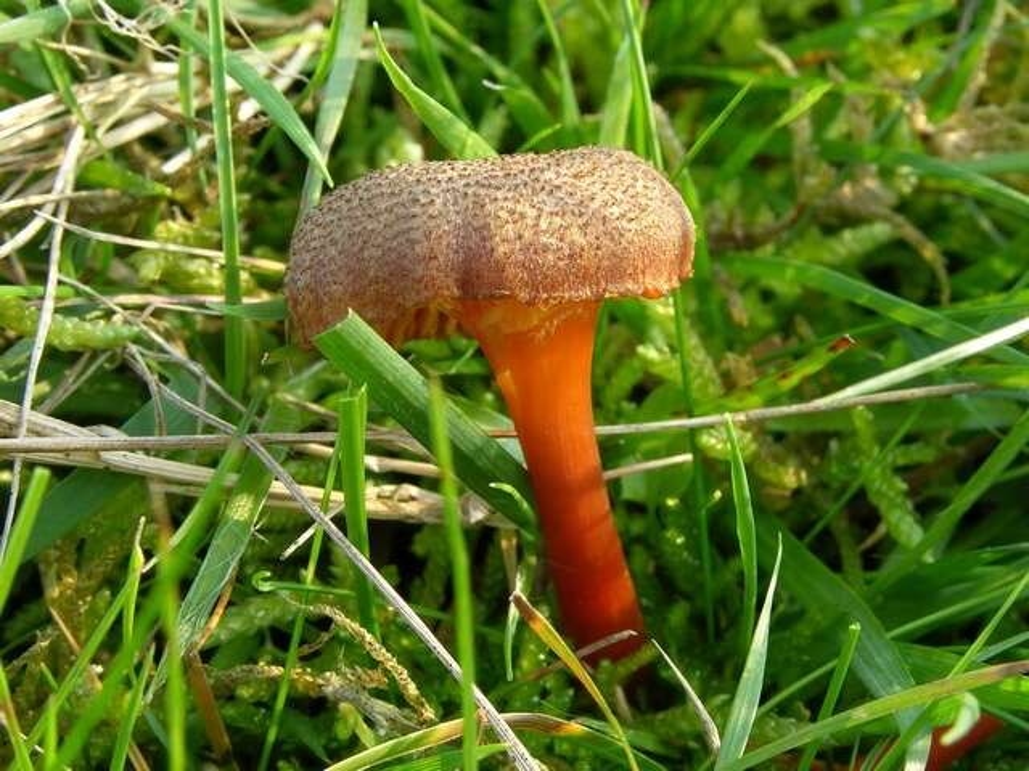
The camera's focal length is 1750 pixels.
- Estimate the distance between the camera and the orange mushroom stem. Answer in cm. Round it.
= 16
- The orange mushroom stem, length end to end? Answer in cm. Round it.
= 3
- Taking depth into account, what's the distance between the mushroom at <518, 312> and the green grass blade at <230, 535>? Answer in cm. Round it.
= 3
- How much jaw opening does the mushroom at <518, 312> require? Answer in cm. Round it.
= 3
